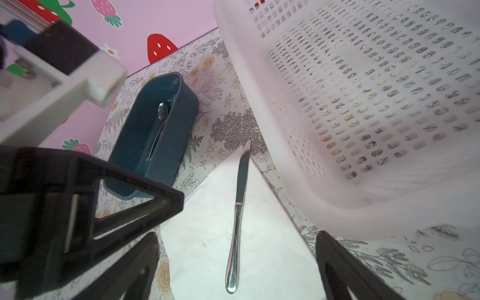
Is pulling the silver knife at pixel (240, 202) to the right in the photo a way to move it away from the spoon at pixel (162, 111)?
Yes.
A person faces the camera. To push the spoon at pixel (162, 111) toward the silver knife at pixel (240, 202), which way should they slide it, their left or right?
Left.
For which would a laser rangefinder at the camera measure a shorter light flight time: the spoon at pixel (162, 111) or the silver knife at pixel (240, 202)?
The silver knife.
